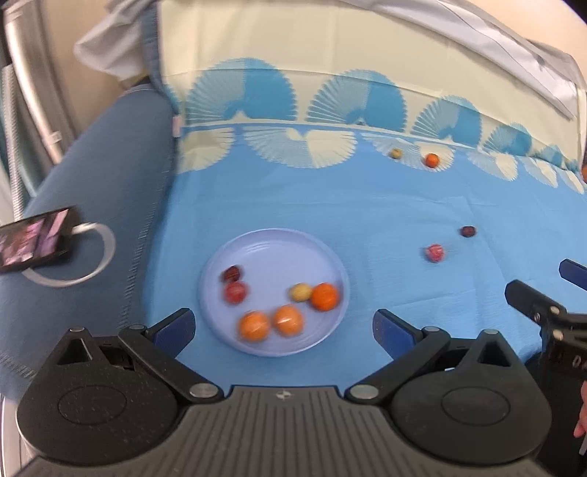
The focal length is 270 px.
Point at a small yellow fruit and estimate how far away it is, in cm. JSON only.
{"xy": [300, 292], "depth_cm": 36.7}
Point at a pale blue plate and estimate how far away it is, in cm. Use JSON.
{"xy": [274, 259], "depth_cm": 41.6}
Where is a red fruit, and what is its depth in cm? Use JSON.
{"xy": [235, 290], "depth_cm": 35.7}
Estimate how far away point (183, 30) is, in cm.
44.4
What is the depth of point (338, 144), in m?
0.627
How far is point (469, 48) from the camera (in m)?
0.475
